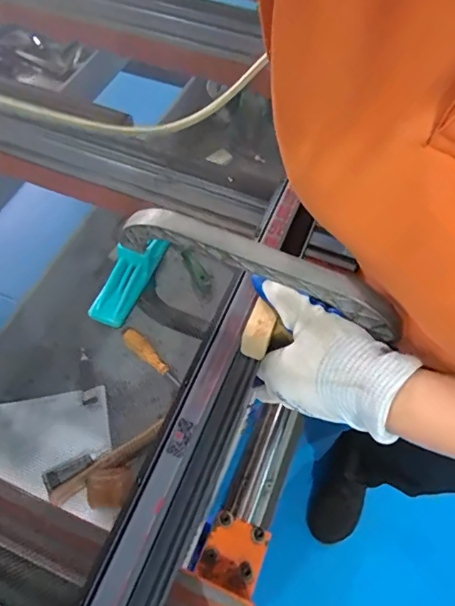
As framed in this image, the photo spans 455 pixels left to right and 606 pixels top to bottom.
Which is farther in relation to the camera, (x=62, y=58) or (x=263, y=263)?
(x=62, y=58)

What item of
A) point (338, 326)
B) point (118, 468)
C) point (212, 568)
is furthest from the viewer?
point (118, 468)

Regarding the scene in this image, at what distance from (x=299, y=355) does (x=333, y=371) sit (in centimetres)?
3.0

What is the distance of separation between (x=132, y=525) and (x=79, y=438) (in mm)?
521

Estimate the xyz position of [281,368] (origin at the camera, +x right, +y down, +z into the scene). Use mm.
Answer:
(39, 48, 351)

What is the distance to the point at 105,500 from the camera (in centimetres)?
68.4

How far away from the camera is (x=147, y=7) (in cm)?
65.9

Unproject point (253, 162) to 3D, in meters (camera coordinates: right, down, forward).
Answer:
(0.061, -0.327, 1.120)

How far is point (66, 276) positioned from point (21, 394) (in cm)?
21.7

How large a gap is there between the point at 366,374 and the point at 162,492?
14.9cm

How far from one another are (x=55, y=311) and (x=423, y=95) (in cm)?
76.9

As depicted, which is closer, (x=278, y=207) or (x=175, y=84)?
(x=278, y=207)

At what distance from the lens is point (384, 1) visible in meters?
0.17

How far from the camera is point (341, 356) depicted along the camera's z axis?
31.7 centimetres

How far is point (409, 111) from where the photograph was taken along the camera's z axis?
19.0cm

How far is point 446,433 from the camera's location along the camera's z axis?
0.944 feet

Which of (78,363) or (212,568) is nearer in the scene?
(212,568)

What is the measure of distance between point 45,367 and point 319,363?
0.62 m

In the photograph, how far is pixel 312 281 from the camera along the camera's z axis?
1.066ft

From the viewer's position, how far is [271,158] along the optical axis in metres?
1.12

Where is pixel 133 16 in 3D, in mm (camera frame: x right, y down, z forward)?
(-135, -411, 689)

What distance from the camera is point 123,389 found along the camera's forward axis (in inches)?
32.41

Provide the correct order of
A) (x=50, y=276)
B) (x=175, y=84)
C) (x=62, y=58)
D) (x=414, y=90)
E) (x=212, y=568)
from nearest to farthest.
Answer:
(x=414, y=90)
(x=212, y=568)
(x=50, y=276)
(x=62, y=58)
(x=175, y=84)
